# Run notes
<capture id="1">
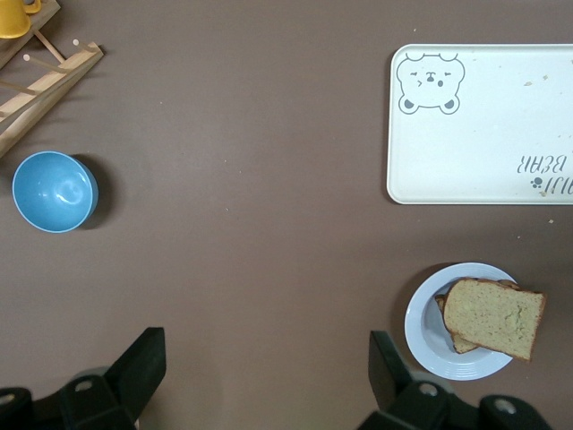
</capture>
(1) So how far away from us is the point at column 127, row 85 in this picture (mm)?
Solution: 599mm
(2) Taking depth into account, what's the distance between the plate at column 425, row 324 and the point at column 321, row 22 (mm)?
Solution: 559mm
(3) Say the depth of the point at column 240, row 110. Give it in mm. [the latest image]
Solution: 602mm
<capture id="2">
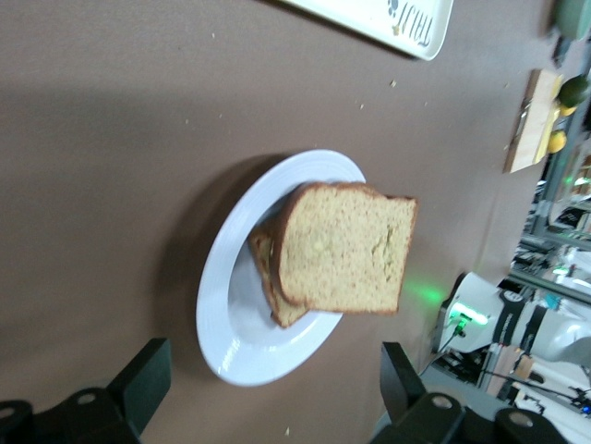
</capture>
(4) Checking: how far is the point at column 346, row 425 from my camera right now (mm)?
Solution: 612mm
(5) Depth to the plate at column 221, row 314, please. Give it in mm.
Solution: 267mm
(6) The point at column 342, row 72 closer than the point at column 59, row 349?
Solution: no
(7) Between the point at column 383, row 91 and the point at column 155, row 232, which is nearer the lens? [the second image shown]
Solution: the point at column 155, row 232
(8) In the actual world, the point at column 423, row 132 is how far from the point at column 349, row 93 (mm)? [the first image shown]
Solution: 145mm
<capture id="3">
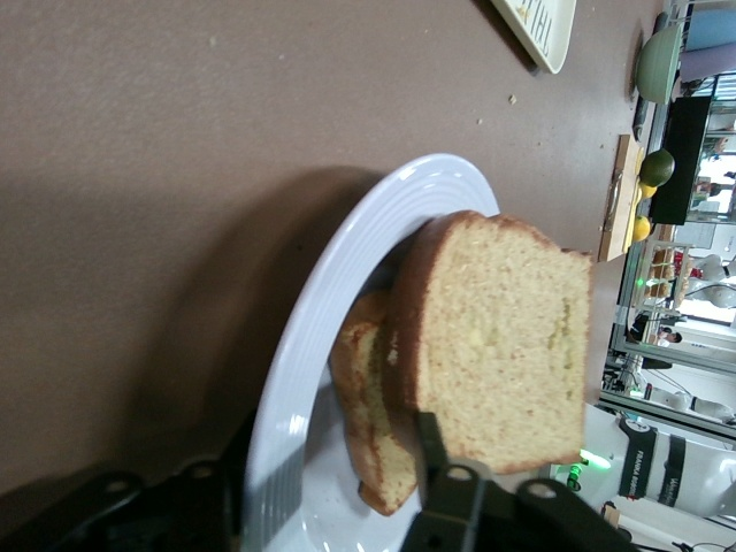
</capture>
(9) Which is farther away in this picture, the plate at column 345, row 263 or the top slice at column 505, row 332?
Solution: the top slice
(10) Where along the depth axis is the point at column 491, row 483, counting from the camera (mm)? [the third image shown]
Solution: 118mm
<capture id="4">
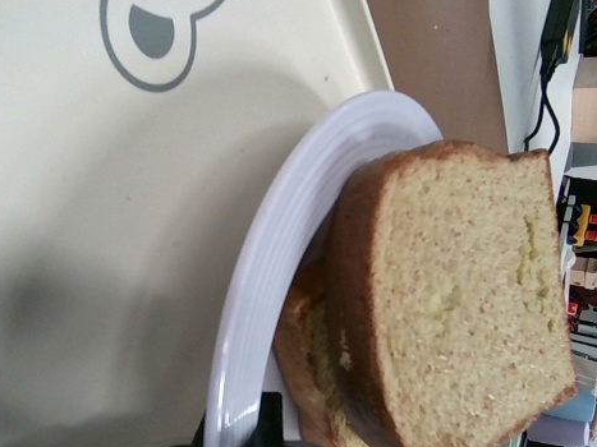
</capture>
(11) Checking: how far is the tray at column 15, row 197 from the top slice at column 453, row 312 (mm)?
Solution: 138mm
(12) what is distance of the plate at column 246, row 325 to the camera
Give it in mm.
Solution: 113mm
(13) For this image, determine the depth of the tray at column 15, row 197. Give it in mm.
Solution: 115mm
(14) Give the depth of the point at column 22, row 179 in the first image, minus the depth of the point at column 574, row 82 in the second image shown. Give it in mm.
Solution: -421mm
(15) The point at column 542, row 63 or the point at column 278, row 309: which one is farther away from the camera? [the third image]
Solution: the point at column 542, row 63
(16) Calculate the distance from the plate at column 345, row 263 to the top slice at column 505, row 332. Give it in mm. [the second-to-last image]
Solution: 88mm
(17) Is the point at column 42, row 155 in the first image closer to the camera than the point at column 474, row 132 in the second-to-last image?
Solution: no
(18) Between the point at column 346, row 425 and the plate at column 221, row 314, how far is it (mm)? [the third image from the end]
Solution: 464mm
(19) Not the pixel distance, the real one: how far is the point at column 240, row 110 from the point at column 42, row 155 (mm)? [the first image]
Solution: 338mm
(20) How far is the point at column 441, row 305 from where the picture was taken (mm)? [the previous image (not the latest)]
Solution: 163mm
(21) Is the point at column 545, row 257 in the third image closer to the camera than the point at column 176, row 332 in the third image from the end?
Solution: yes
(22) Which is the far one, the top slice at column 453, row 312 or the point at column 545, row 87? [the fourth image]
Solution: the point at column 545, row 87
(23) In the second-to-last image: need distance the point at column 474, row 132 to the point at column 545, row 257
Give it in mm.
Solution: 113mm
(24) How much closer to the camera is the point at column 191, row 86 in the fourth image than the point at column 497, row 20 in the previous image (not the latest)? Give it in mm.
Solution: 124mm
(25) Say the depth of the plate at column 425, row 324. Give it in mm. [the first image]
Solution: 628mm
